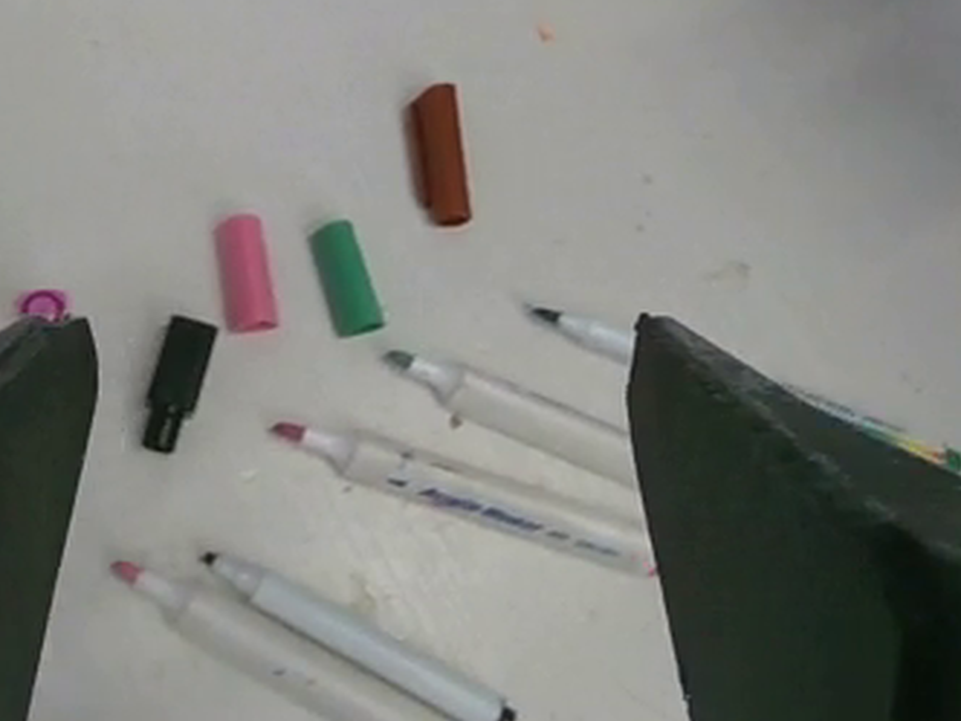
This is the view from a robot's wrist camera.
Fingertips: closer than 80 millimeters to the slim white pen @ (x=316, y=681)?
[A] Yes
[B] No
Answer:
[B] No
